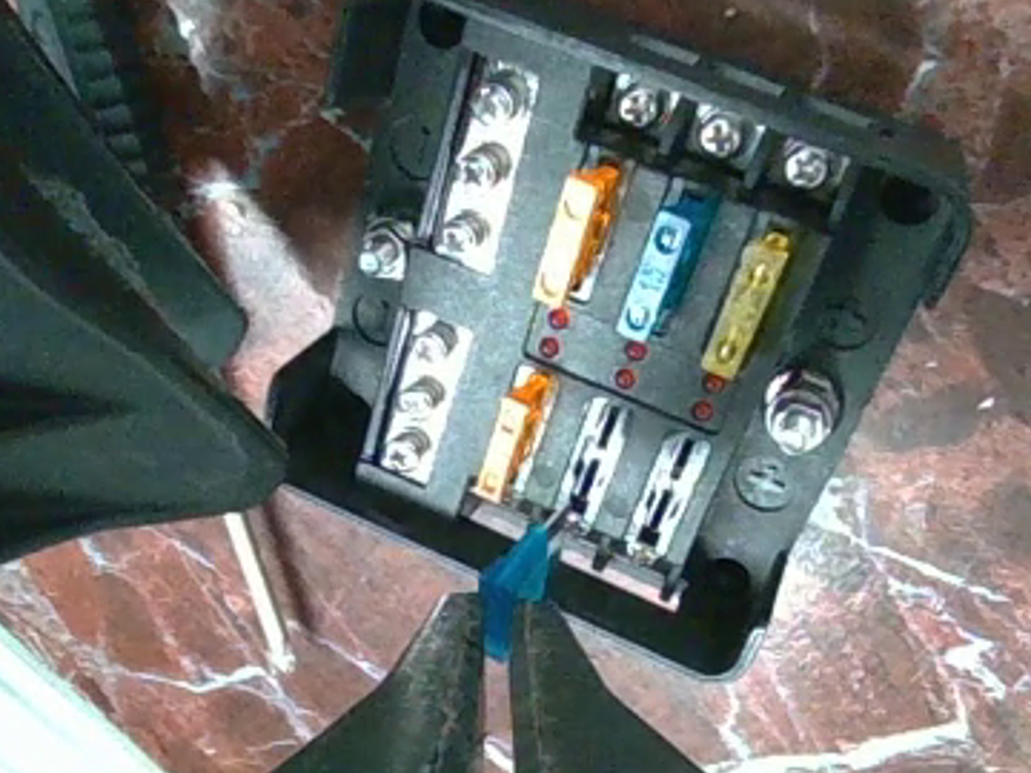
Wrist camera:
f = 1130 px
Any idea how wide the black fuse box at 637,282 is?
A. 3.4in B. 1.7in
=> A. 3.4in
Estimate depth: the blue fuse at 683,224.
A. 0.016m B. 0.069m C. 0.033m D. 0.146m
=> D. 0.146m
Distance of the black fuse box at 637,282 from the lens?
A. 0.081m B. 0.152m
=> B. 0.152m
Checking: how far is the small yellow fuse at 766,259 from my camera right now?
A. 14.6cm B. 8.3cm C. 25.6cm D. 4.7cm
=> A. 14.6cm
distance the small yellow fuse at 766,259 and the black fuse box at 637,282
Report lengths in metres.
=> 0.017m.
